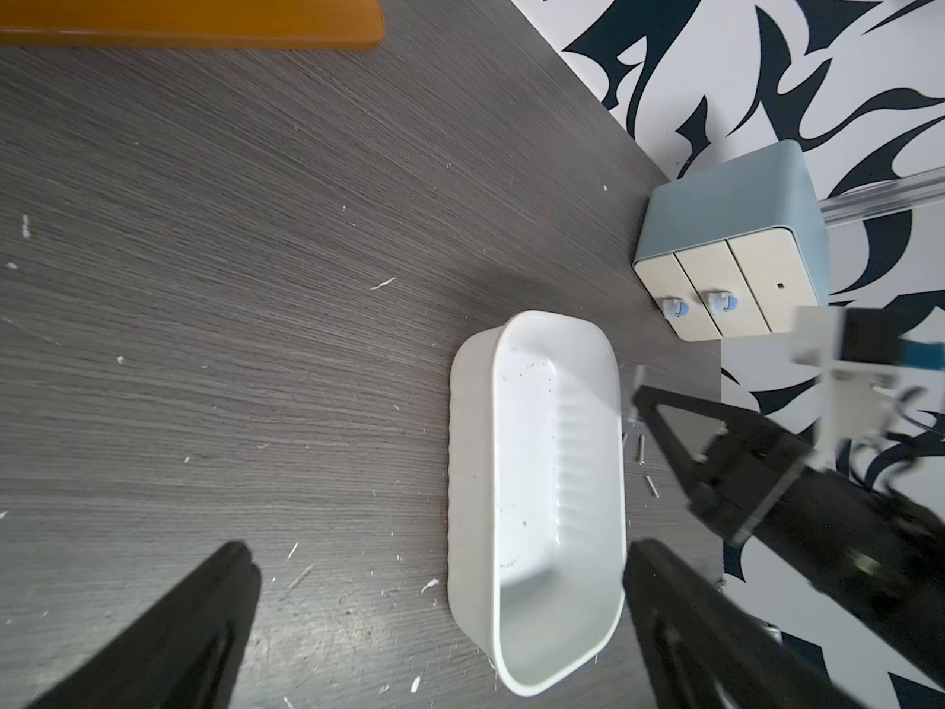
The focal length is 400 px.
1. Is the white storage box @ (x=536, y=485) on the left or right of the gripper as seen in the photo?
Right.
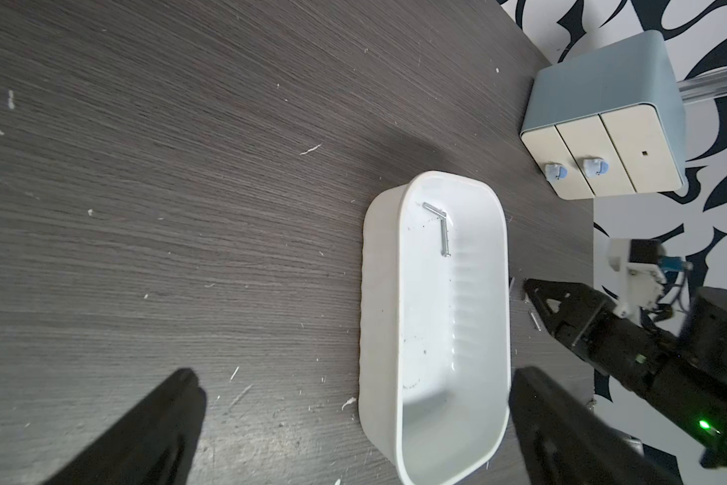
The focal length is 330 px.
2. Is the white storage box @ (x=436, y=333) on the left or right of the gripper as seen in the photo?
Right.
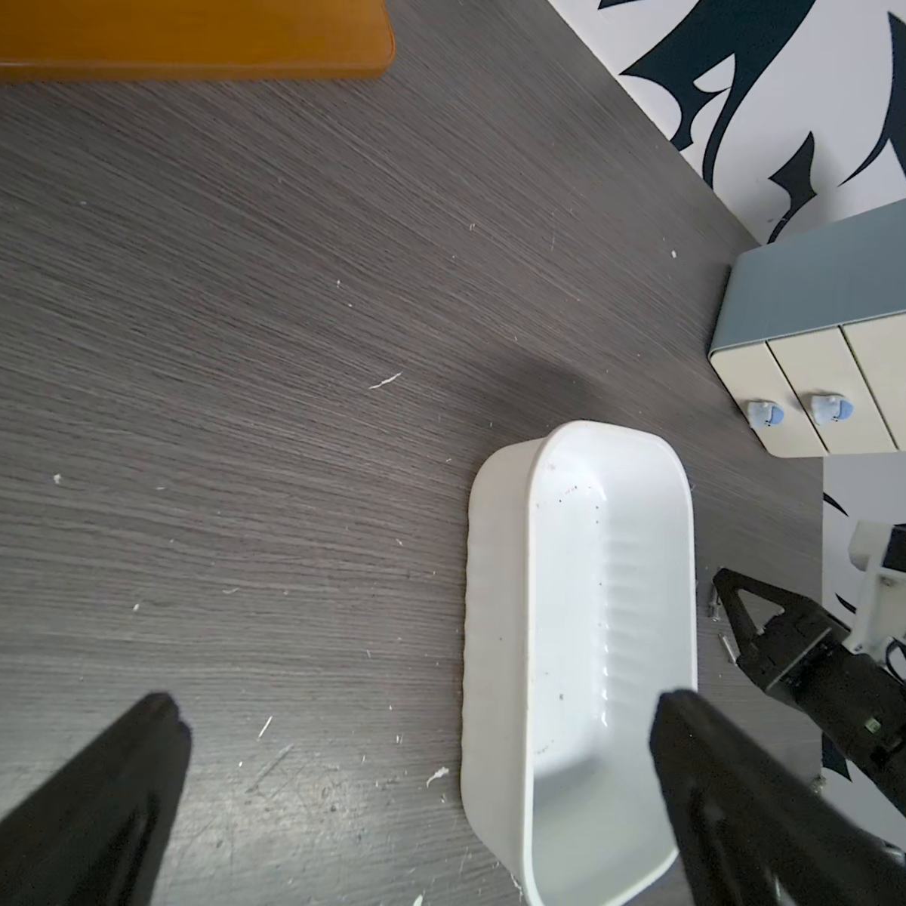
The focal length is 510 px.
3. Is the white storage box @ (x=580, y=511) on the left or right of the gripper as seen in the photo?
Right.
